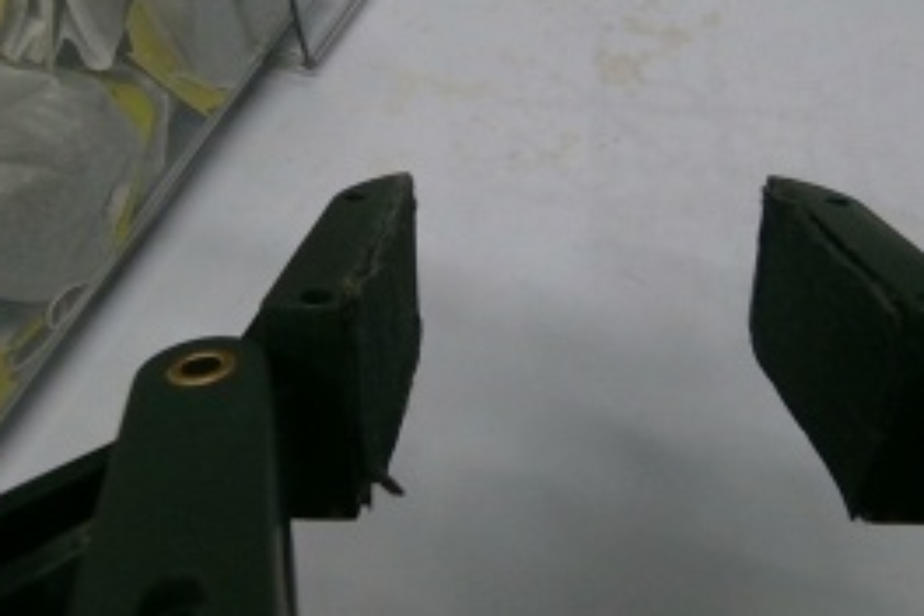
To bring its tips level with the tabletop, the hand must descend 29 mm.
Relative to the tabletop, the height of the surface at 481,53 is 0 mm.
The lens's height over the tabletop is 123 mm.
